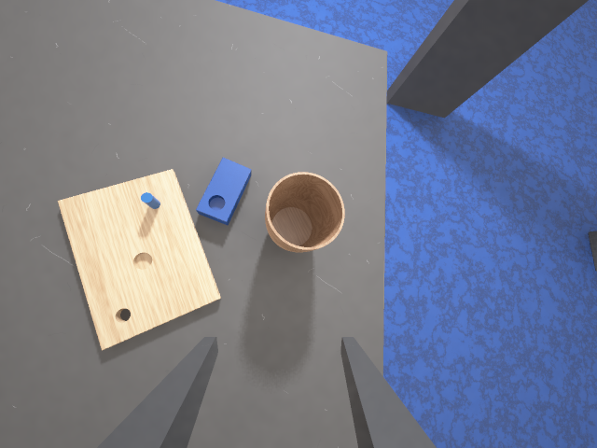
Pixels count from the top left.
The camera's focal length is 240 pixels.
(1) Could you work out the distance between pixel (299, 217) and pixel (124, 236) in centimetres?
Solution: 17 centimetres.
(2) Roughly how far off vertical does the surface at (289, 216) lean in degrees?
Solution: 90 degrees.
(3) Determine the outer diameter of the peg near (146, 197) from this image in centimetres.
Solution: 1 centimetre.
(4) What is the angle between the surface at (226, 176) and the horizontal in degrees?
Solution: 0 degrees.
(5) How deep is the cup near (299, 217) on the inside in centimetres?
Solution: 7 centimetres.
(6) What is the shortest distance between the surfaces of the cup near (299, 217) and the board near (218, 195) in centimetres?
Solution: 3 centimetres.
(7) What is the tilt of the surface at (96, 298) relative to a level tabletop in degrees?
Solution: 0 degrees.
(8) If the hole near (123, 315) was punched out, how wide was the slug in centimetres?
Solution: 1 centimetre.
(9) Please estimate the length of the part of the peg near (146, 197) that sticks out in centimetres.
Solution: 2 centimetres.
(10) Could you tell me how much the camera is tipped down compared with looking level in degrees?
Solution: 73 degrees.
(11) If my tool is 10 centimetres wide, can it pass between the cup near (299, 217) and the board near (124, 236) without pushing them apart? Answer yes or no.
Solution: No.
